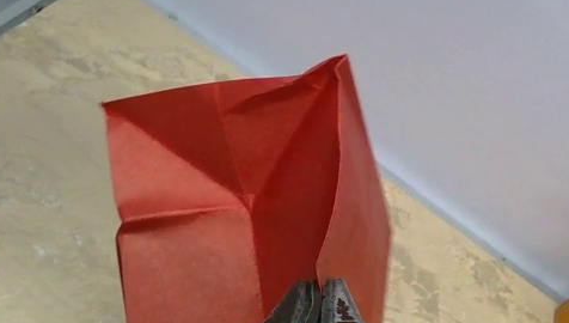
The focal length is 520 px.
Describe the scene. A creased, folded object that looks like an open paper bag stands in the middle, with dark gripper tips just in front of it at the bottom. Behind it are a mottled surface and a plain, pale area at the upper right. A small part of something else shows at the right edge.
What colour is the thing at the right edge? Yellow-orange
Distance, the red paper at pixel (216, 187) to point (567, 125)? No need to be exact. 382 mm
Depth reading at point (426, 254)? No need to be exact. 517 mm
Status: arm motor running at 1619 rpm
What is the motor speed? 1619 rpm
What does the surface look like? Mottled beige, like stone
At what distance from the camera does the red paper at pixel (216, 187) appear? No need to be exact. 203 mm
